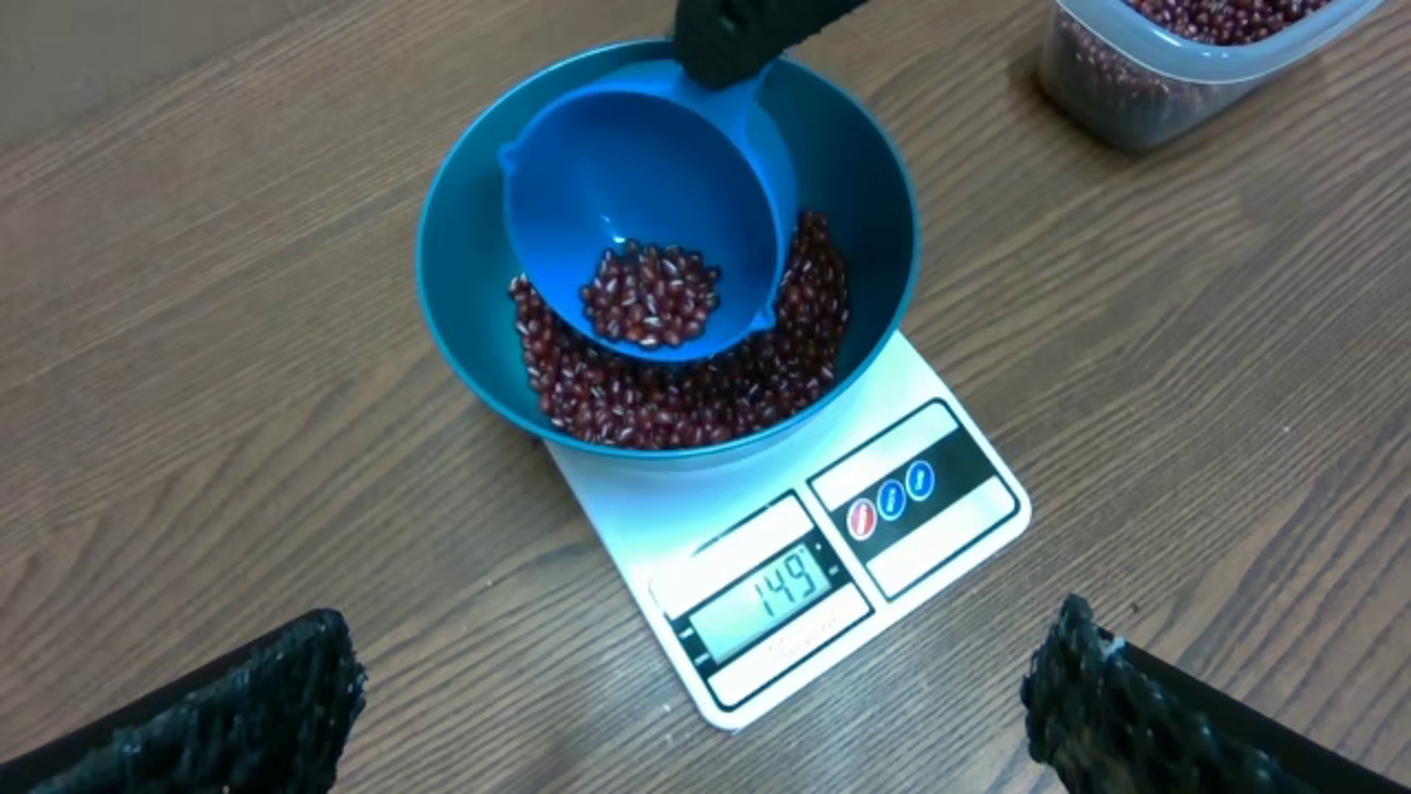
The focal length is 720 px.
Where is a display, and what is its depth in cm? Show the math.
Pixel: (785, 585)
Opposite edges: (702, 640), (816, 565)
Apparent size = √((816 − 702)² + (640 − 565)²) = 136 px
Real size ≈ 5.1 cm
Distance from the camera = focal length × real size / apparent size = 720 × 5.1 / 136 = 27.0 cm
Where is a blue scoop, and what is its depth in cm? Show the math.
Pixel: (649, 162)
Opposite edges: (614, 72), (694, 359)
Apparent size = √((694 − 614)² + (359 − 72)²) = 298 px
Real size ≈ 8.4 cm
Distance from the camera = focal length × real size / apparent size = 720 × 8.4 / 298 = 20.3 cm
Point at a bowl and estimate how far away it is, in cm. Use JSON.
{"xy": [854, 179], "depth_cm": 27.1}
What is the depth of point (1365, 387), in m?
0.314
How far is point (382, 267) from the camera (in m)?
0.358
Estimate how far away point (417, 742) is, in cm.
26.9
